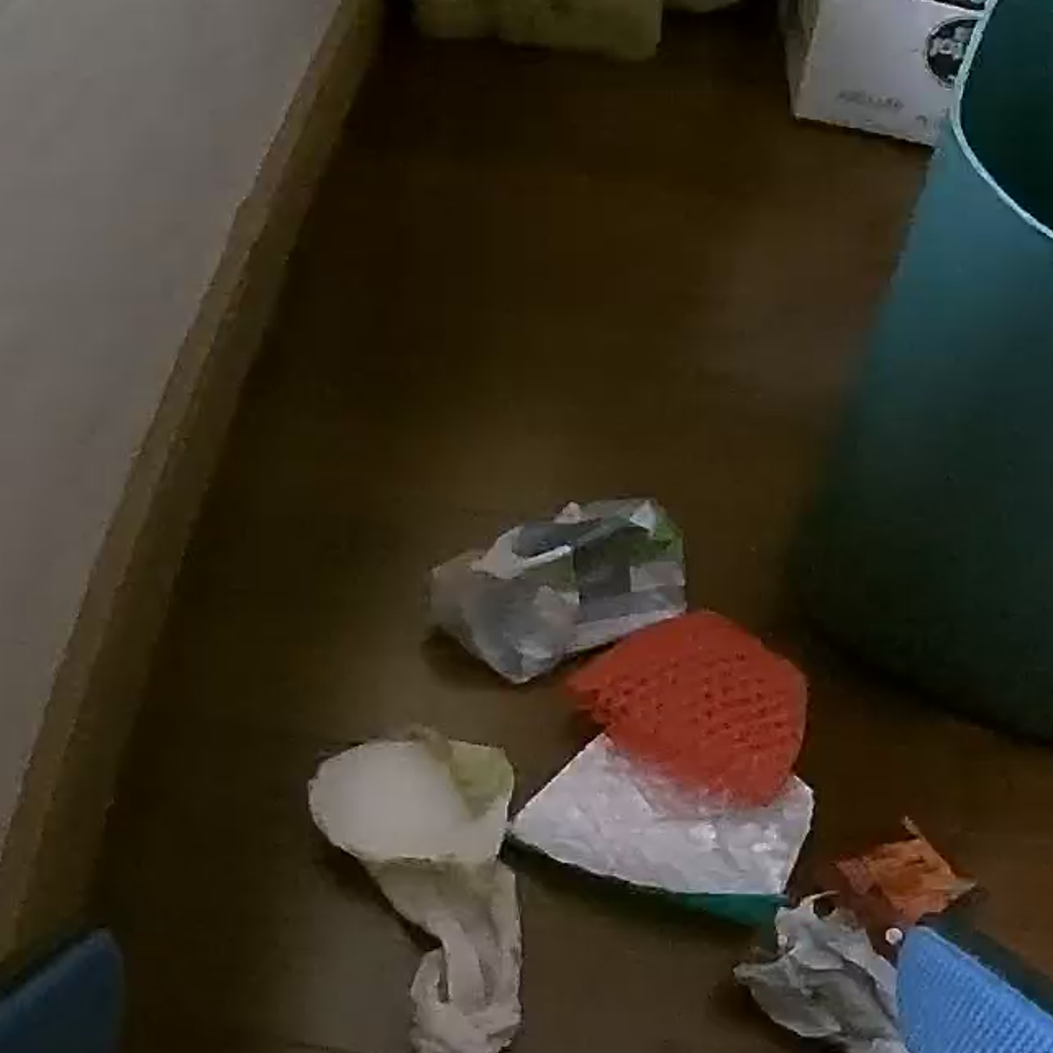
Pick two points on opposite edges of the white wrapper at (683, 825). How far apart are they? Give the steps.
Physical size ≈ 12.0 cm
Endpoints: (534, 795), (800, 849)
Size in the image = √((800 - 534)² + (849 - 795)²) = 271 px
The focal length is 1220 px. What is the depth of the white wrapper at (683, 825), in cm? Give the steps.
Distance from the camera = focal length × physical size / size in the image = 1220 × 12.0 / 271 = 54.0 cm
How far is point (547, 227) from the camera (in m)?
0.716
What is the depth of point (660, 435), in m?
0.640
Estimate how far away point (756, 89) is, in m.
0.815
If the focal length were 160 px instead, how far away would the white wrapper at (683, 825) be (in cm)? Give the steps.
Distance from the camera = focal length × physical size / size in the image = 160 × 12.0 / 271 = 7.1 cm
